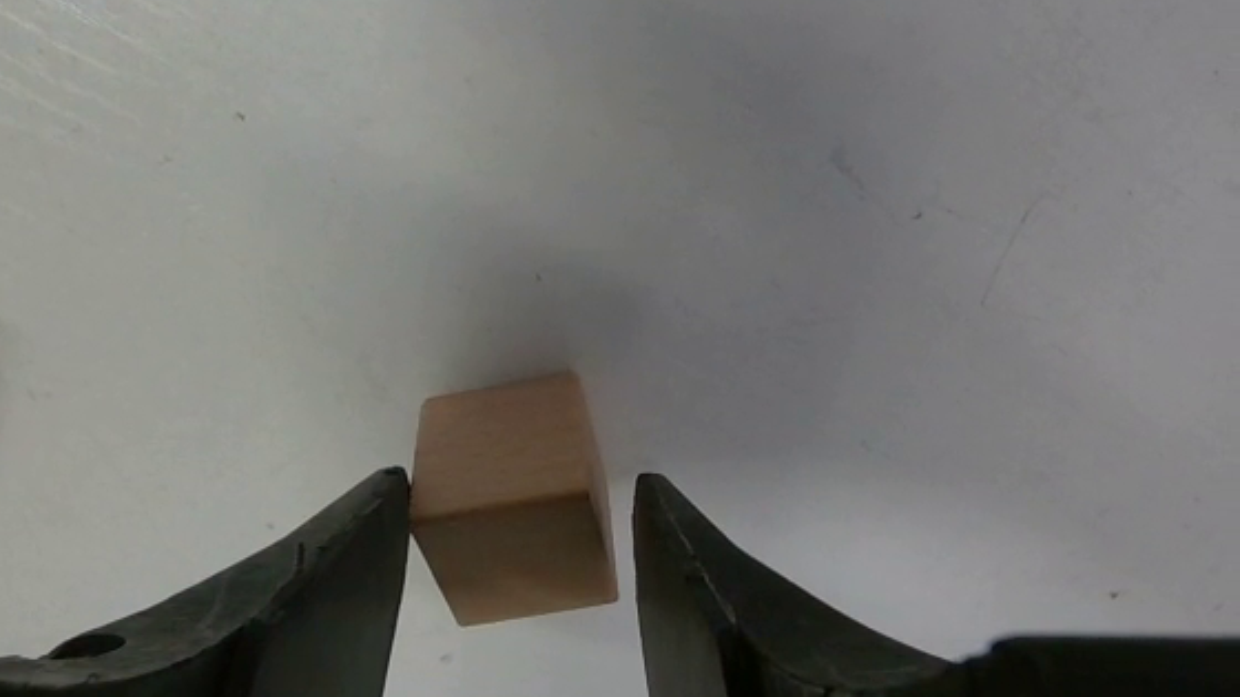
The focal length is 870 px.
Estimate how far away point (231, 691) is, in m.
0.070
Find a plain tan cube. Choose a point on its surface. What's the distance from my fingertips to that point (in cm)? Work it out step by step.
Where the fingertips would meet: pixel (518, 493), depth ≈ 14.9 cm
Plain tan cube: pixel (510, 479), depth ≈ 13.9 cm
Forward = object depth - fingertip depth = 13.9 - 14.9 = -1.0 cm
Right of the fingertips ≈ -0.1 cm
Down from the fingertips ≈ -0.3 cm
Distance = √(forward² + right² + down²) = √((-1.0)² + (-0.1)² + (-0.3)²) = 1.0 cm
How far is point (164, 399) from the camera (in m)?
0.159
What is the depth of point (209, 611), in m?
0.086
